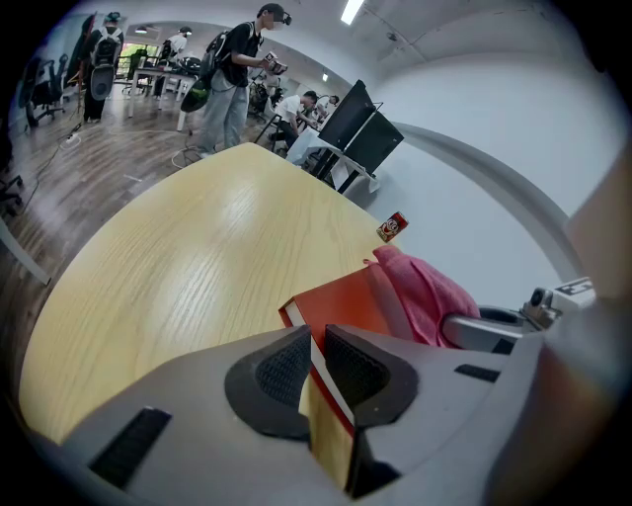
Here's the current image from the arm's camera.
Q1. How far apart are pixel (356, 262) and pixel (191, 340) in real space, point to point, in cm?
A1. 24.7 centimeters

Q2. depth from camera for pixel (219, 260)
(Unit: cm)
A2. 12.8 centimeters

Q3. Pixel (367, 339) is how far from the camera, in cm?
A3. 7.6 centimeters

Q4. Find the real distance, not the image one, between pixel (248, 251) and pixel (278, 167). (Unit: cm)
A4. 26.8 centimeters

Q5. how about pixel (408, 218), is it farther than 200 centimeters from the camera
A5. no

